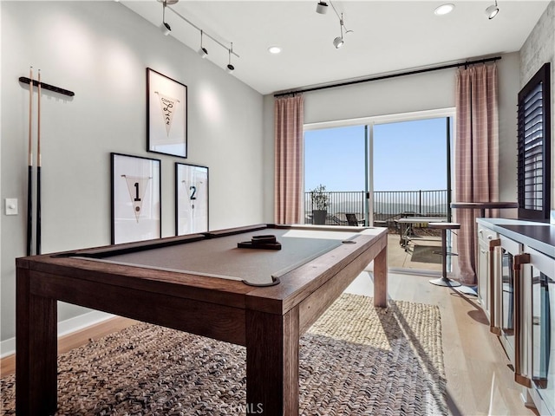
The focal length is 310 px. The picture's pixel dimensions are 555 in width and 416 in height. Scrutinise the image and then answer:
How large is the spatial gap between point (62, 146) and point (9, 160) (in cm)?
36

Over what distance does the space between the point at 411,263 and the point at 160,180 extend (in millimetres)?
3657

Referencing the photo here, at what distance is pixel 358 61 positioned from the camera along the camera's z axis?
3924 millimetres

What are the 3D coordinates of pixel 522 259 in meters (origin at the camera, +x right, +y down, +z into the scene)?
(1.22, 0.26, 1.53)

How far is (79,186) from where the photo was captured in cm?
249

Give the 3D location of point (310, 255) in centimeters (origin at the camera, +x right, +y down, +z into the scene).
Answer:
(17, 25, 162)

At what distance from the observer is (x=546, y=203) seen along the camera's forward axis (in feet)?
8.81

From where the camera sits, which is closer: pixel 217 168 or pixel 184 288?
pixel 184 288

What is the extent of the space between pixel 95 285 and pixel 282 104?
4.37 metres

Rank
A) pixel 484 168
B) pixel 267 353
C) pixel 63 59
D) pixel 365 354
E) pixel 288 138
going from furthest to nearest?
pixel 288 138 → pixel 484 168 → pixel 63 59 → pixel 365 354 → pixel 267 353

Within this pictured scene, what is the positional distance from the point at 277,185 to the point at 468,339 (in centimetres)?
341

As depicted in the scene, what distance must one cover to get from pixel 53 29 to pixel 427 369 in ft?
11.6

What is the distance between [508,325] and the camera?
1.87 meters

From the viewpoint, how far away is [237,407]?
1.49 meters

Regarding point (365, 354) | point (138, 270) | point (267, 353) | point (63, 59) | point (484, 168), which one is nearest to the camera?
point (267, 353)

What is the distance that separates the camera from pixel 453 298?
3.22m

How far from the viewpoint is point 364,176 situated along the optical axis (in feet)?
15.5

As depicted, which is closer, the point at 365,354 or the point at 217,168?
the point at 365,354

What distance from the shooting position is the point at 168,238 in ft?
6.60

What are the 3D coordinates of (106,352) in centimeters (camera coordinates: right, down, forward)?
(-115, 97, 205)

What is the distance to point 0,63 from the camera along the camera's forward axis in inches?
80.2

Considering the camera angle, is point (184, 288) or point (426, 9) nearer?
point (184, 288)

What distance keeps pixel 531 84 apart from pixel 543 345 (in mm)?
2889
